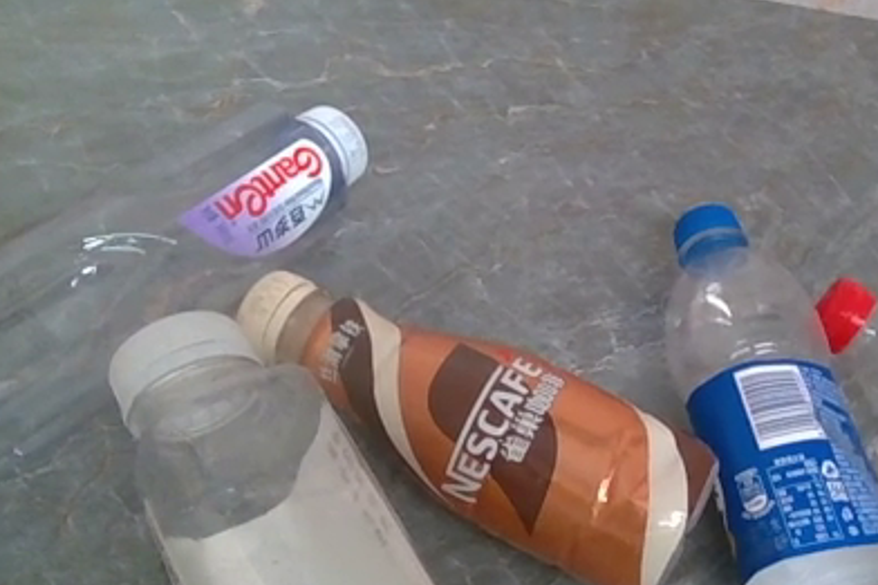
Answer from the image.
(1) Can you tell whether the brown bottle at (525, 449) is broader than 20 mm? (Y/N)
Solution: Y
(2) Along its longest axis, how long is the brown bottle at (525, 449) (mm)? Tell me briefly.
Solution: Estimated 162 mm.
